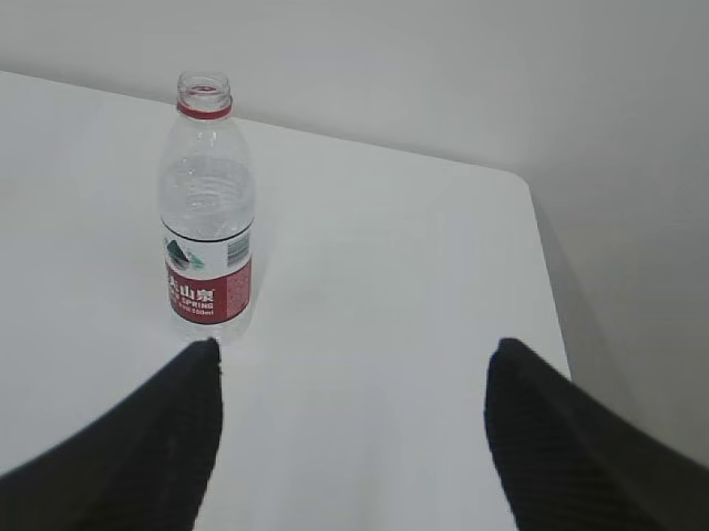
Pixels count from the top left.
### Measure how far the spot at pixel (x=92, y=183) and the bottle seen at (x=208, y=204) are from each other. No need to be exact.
285 mm

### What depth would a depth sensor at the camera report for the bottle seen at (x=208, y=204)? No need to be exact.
346 mm

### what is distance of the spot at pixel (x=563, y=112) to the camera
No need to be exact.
652 mm

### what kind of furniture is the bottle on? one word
table

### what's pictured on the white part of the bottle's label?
a dark green mountain shape

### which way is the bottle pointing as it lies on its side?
it's not lying down, it's upright

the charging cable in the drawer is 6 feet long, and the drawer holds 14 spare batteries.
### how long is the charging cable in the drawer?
the charging cable is 6 feet long.

